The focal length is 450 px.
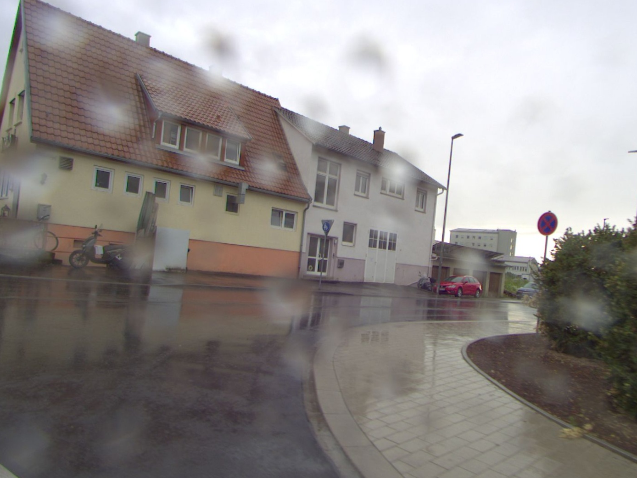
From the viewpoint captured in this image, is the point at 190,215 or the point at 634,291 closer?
the point at 634,291

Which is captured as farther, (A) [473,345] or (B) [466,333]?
(B) [466,333]

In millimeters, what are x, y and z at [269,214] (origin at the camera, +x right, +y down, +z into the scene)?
(-2302, -1099, 22128)

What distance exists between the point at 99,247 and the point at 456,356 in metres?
12.4

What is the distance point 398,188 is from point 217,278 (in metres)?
13.7

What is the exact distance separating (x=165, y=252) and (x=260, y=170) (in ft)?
22.3

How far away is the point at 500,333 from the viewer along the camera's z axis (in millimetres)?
11309

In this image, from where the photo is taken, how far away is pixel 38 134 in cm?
1571

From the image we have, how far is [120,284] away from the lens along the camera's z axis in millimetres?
13072

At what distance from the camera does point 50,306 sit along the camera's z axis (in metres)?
16.3

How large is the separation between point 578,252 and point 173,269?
14230mm

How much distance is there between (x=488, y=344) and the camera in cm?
919

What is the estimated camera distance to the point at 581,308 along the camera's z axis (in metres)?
7.92

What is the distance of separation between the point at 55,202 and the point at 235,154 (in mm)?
7970

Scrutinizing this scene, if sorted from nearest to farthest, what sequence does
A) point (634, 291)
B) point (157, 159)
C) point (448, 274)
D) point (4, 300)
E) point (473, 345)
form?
1. point (634, 291)
2. point (473, 345)
3. point (4, 300)
4. point (157, 159)
5. point (448, 274)

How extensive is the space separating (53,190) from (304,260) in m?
11.4

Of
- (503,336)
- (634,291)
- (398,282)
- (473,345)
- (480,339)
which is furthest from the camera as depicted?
(398,282)

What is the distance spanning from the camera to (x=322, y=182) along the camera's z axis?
2439cm

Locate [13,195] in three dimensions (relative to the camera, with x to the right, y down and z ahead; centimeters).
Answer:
(-1128, -151, 1799)

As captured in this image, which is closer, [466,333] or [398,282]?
[466,333]

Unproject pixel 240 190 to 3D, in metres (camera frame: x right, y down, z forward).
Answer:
(-3.43, -2.06, 20.63)

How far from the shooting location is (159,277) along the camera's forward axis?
17.4 m

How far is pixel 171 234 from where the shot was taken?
1773 cm
